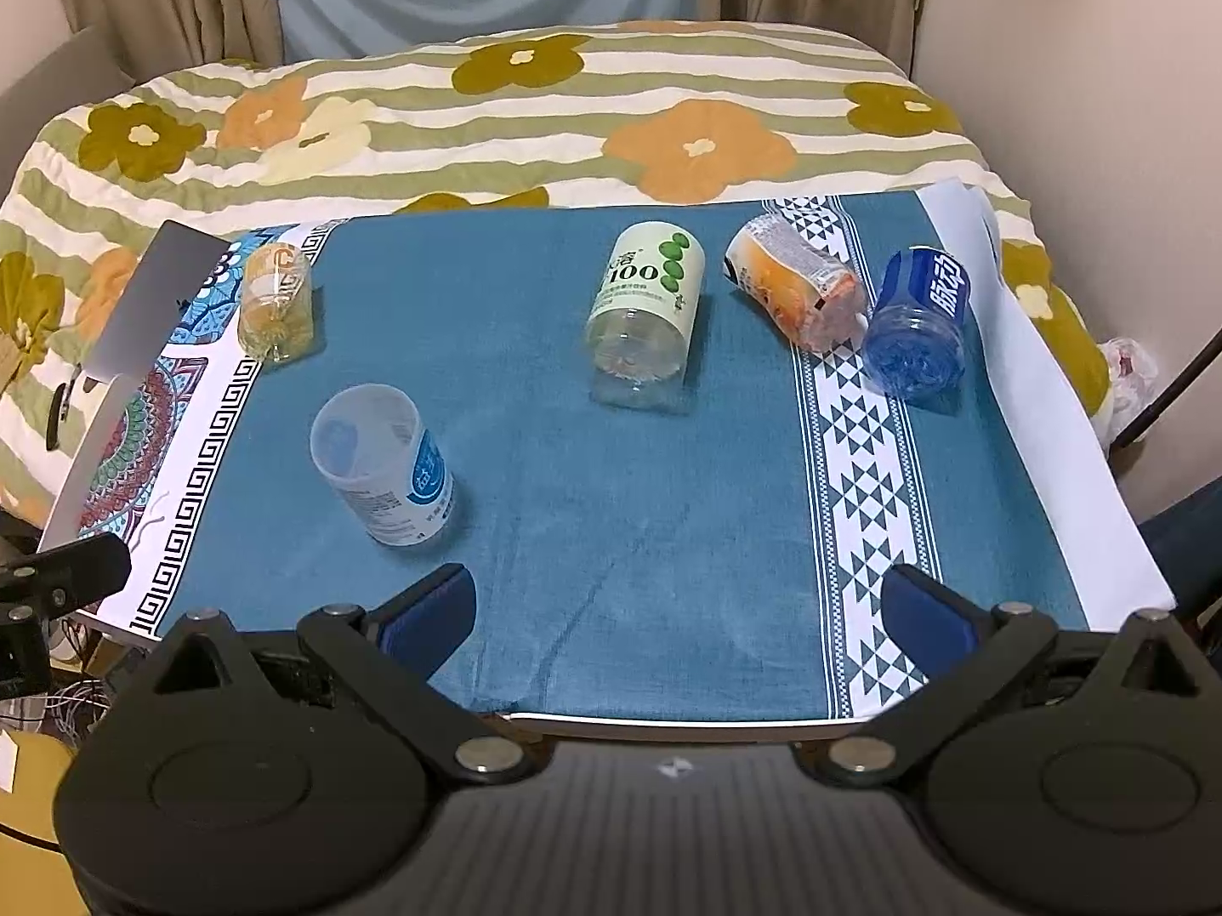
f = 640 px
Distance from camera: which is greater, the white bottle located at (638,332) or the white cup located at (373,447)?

the white bottle

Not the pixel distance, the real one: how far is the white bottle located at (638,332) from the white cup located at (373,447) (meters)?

0.159 m

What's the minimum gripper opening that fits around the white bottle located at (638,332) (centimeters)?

5.8 cm

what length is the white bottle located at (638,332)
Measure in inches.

4.5 in

